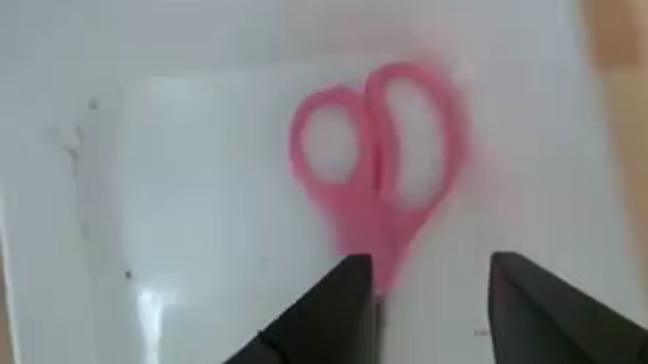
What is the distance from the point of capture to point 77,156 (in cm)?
20.4

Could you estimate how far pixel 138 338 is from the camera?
0.649ft

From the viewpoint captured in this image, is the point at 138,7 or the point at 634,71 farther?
the point at 634,71

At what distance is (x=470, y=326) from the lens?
208 millimetres

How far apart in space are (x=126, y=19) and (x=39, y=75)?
2.9 cm

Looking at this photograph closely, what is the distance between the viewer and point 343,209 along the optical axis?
0.20 m

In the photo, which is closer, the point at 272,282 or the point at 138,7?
the point at 138,7

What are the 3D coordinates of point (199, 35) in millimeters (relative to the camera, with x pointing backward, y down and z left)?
(-193, -43, 36)

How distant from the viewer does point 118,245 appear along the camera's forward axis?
20.1cm

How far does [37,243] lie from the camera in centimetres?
18.0

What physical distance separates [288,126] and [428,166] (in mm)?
47

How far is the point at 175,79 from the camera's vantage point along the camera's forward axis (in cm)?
20.9

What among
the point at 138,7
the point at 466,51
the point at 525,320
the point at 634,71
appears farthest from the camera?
the point at 634,71

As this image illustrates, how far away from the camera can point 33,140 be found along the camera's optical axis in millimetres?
191

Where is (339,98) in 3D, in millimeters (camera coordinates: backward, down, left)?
(-208, -27, -5)

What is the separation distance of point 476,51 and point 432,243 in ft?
0.20

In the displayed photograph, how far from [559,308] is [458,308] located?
13.1 centimetres

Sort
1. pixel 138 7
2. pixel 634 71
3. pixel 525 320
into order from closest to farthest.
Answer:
pixel 525 320, pixel 138 7, pixel 634 71

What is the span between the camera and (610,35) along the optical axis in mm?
233

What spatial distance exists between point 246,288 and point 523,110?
0.10 metres

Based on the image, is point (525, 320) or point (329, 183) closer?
point (525, 320)

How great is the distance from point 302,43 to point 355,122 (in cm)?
3.1

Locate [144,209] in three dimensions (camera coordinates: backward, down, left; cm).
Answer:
(-20.3, 0.8, 5.4)
